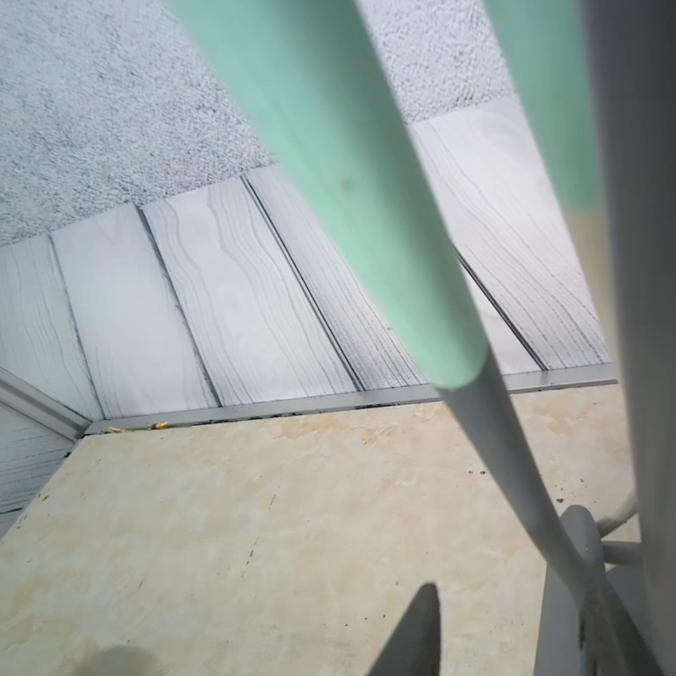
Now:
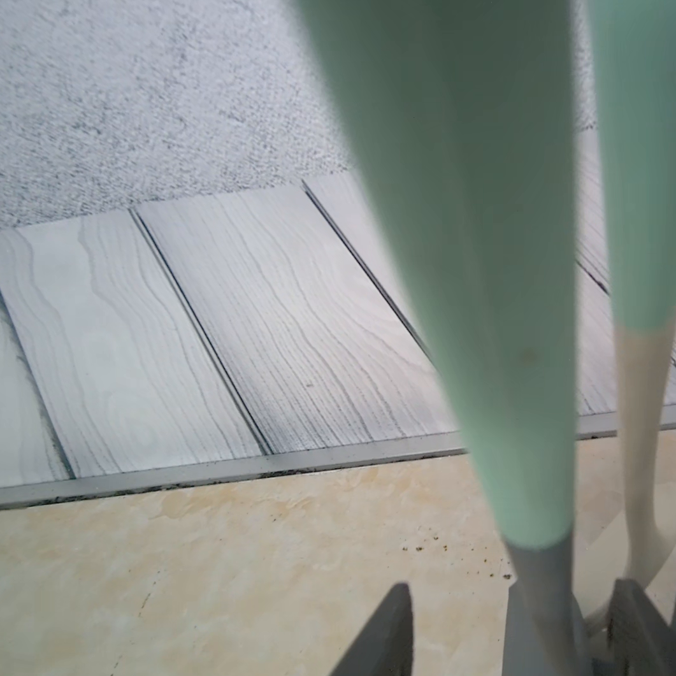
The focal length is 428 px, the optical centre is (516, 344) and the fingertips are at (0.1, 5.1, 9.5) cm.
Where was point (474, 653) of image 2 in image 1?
[527, 561]
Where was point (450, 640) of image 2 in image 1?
[507, 548]
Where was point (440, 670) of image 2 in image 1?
[498, 571]
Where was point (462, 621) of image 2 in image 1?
[518, 534]
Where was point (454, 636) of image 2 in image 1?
[510, 546]
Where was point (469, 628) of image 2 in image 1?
[523, 540]
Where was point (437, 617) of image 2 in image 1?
[496, 529]
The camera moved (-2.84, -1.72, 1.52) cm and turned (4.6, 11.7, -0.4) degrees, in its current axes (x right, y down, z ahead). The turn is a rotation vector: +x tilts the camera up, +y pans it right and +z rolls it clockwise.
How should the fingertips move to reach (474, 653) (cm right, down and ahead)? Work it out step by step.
In image 1: (527, 561)
Lens distortion: small, but non-square pixels can throw off triangulation
Depth ≈ 29.6 cm
Right of the camera ≈ -2.9 cm
Down from the camera ≈ 19.8 cm
Offset = (right, down, depth) - fingertips = (-2.9, 19.8, 29.6) - (0.1, 5.1, 9.5) = (-3.0, 14.7, 20.1) cm
Between the fingers? no
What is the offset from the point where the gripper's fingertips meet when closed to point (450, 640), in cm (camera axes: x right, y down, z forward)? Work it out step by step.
In image 1: (507, 548)
Lens distortion: small, but non-square pixels can throw off triangulation
Depth ≈ 30.3 cm
Right of the camera ≈ -4.7 cm
Down from the camera ≈ 19.4 cm
Offset = (right, down, depth) - fingertips = (-4.7, 19.4, 30.3) - (0.1, 5.1, 9.5) = (-4.8, 14.3, 20.8) cm
Between the fingers? no
